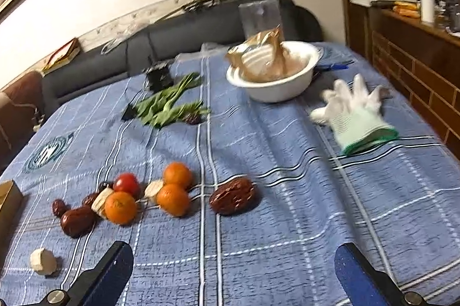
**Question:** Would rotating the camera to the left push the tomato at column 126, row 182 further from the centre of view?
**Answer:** no

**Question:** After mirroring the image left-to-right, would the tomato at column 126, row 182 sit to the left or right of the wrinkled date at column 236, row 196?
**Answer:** right

